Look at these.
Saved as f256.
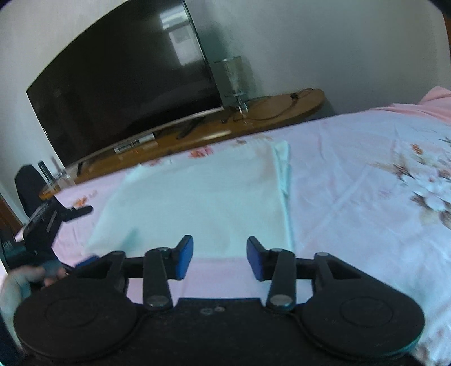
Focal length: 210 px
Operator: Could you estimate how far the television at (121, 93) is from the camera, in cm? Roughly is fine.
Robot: 87 centimetres
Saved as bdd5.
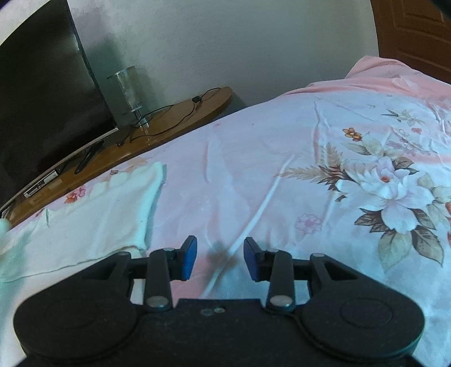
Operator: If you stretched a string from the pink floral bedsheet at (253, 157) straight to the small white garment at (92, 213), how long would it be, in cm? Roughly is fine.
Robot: 24 centimetres
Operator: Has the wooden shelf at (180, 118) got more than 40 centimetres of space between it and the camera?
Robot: yes
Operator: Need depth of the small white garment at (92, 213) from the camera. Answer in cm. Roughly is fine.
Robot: 27 centimetres
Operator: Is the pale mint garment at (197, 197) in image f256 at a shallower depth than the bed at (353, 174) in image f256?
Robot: no
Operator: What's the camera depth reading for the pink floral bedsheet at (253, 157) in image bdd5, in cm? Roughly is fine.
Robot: 26 centimetres
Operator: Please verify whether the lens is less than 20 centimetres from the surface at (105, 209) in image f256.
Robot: no
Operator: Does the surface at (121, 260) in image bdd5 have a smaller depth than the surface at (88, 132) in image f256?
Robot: yes
